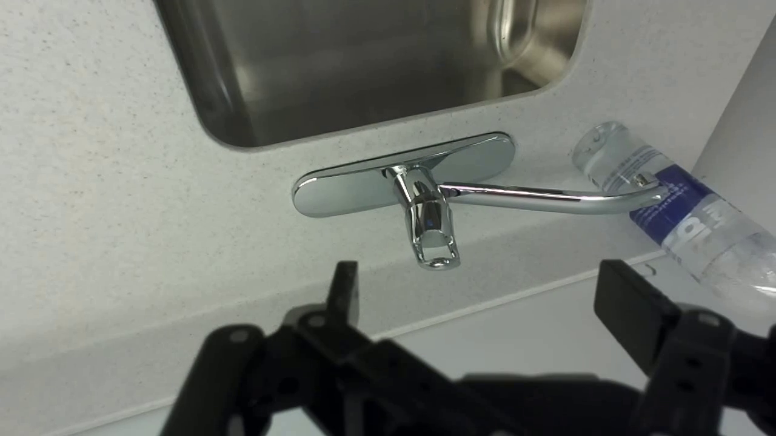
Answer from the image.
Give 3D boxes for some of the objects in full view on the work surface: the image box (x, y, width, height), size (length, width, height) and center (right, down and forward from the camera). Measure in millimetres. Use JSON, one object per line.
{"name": "chrome faucet", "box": [292, 133, 375, 138], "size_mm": [386, 59, 147], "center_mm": [109, -20, 455]}

